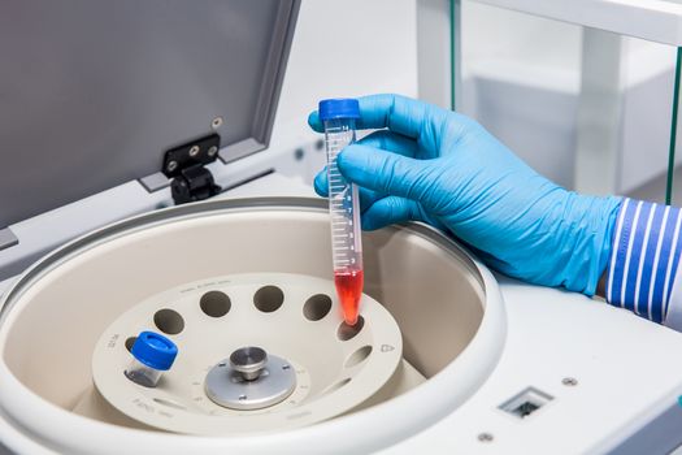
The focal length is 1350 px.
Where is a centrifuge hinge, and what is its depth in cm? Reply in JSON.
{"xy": [192, 169], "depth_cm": 84.7}
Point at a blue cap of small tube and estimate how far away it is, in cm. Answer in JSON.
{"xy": [155, 350], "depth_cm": 68.9}
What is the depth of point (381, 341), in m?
0.714
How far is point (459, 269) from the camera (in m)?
0.736
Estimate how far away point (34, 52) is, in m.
0.721
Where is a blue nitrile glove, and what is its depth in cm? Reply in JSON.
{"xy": [474, 194], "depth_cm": 73.1}
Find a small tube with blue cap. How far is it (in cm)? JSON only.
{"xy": [344, 206], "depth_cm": 75.7}
